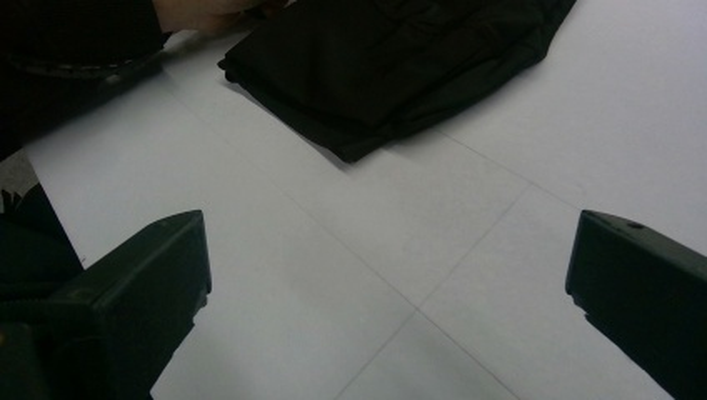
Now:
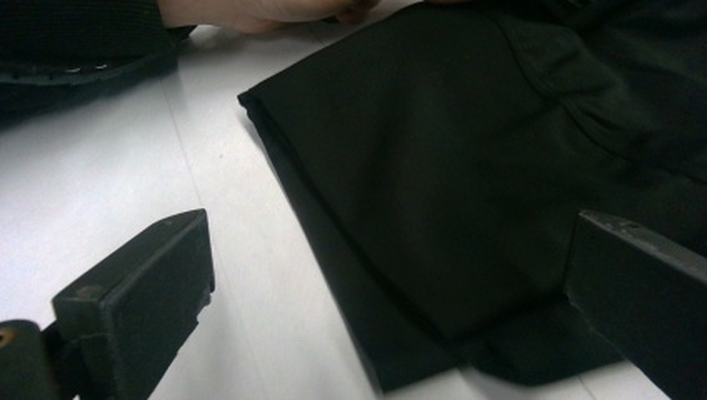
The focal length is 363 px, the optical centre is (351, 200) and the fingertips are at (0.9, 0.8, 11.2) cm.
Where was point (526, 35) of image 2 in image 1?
out of view
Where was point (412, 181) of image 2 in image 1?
[334, 73]
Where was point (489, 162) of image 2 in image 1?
[373, 55]
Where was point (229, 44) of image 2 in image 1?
[194, 48]
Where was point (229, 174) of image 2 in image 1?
[224, 110]
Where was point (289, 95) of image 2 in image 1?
[250, 51]
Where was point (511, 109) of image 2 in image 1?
[380, 31]
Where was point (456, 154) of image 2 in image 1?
[354, 56]
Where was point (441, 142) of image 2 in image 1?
[345, 53]
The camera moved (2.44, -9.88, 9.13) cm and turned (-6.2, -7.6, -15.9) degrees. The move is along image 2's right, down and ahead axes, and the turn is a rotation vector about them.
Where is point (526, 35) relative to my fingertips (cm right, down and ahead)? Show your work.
Match in image 1: out of view, so can't triangulate
Depth by eye ≈ 16.5 cm
Right of the camera = (x - centre x) * depth / focal length = (526 - 351) * 16.5 / 363 = 8.0 cm
Down from the camera = (y - centre y) * depth / focal length = (35 - 200) * 16.5 / 363 = -7.5 cm
Offset = (right, down, depth) - fingertips = (8.0, -7.5, 16.5) - (0.9, 0.8, 11.2) = (7.1, -8.3, 5.3) cm
Between the fingers? no
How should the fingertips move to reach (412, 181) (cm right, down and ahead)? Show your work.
Match in image 1: (334, 73)
Lens distortion: small
Without the rotation = (334, 73) rotated by (6.2, 7.6, 15.9) degrees = (425, 33)
Parallax in y = 33 - 181 = -148 px
Pixels from centre = 33 - 200 = -167 px
Depth = (focal length * move down - pixels from centre * move ahead) / parallax = (363 * (-9.88) - (-167) * 9.13) / (-148) = (-3586.44 - (-1524.71)) / (-148) = -2061.73 / (-148) = 13.9 cm
Right of the camera = (x - centre x) * depth / focal length = (412 - 351) * 13.9 / 363 = 2.3 cm
Down from the camera = (y - centre y) * depth / focal length = (181 - 200) * 13.9 / 363 = -0.7 cm
Offset = (right, down, depth) - fingertips = (2.3, -0.7, 13.9) - (0.9, 0.8, 11.2) = (1.4, -1.5, 2.7) cm
Between the fingers? no
